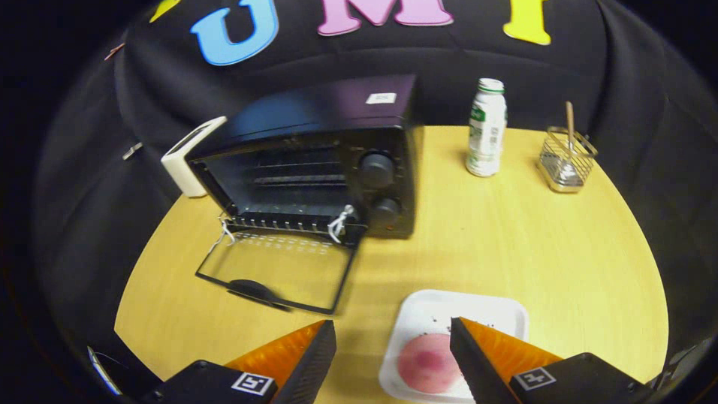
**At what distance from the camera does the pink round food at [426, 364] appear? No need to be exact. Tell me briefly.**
The depth of the pink round food at [426, 364] is 0.20 m.

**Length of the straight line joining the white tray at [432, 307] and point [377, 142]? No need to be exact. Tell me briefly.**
The distance separating the white tray at [432, 307] and point [377, 142] is roughly 0.22 m.

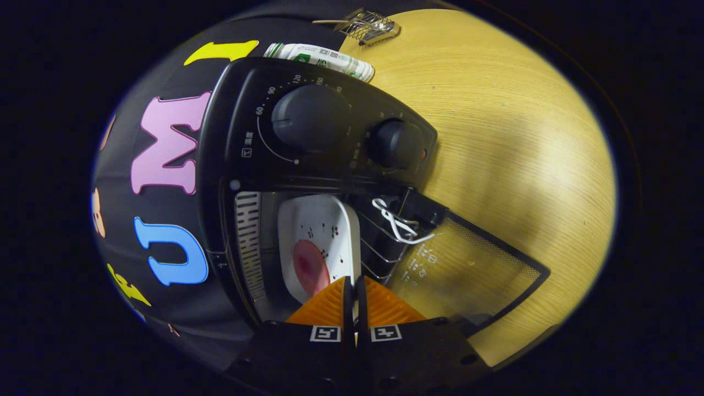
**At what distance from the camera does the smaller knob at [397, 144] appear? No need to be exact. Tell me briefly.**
The depth of the smaller knob at [397, 144] is 0.10 m.

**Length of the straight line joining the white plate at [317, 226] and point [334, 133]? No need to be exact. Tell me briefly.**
The distance separating the white plate at [317, 226] and point [334, 133] is roughly 0.14 m.

